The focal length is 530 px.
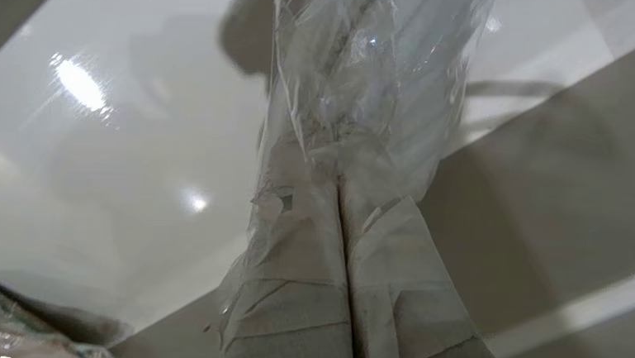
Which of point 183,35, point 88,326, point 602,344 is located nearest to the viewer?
point 602,344

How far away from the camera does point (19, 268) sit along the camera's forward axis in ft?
1.353

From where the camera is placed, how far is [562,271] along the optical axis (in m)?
0.237

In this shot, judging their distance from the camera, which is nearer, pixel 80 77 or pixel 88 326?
pixel 80 77

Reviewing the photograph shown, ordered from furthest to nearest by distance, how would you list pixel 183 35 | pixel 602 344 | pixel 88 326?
pixel 88 326 > pixel 183 35 > pixel 602 344

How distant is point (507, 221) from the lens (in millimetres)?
278

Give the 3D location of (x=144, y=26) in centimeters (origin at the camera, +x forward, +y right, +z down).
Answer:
(29.7, -9.9, -8.7)

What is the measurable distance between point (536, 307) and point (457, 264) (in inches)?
2.08

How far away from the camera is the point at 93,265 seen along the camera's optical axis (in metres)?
0.410

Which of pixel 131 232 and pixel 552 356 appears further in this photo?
pixel 131 232

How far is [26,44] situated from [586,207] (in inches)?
12.40

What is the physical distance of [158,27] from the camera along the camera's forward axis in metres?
0.298

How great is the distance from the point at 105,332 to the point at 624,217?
0.405 metres

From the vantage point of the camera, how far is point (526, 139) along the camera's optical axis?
1.027 ft

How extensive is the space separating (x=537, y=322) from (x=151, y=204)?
0.850 feet

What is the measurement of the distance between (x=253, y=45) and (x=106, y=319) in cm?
28.3

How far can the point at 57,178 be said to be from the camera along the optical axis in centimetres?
36.1

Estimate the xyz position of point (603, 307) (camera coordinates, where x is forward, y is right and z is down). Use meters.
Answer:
(0.220, 0.114, 0.052)

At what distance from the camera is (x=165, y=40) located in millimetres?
302

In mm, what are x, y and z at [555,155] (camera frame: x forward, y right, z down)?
(289, 126, -13)

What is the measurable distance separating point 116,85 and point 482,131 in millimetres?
229

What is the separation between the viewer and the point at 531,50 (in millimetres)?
307

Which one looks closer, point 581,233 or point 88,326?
point 581,233
